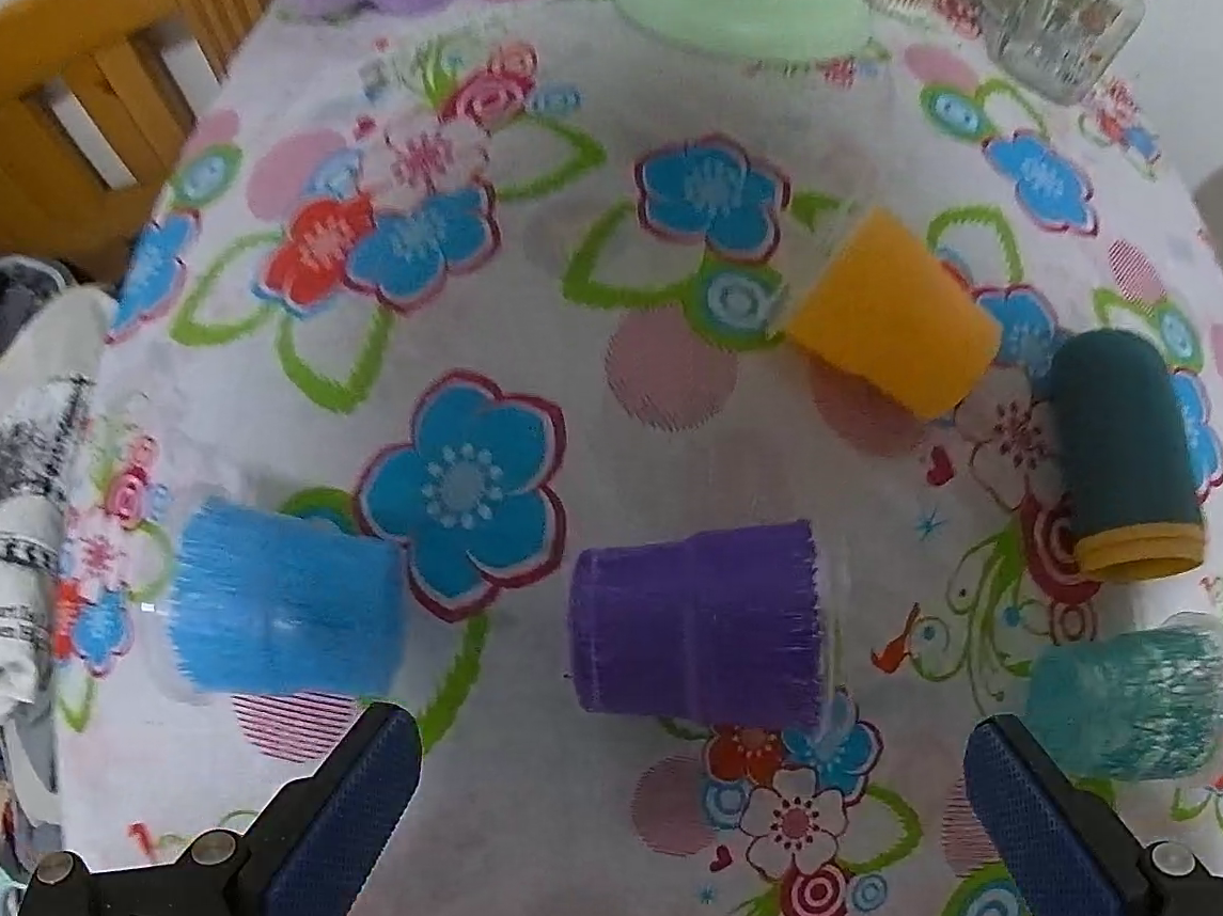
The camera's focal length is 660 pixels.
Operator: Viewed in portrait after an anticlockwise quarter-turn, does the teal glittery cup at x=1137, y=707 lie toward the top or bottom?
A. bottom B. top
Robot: B.
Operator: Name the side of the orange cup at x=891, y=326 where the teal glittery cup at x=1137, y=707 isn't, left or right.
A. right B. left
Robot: B.
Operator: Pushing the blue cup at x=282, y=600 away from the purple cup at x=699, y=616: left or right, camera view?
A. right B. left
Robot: B.
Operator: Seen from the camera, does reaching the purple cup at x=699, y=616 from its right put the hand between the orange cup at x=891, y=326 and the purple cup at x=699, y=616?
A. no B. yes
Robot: B.
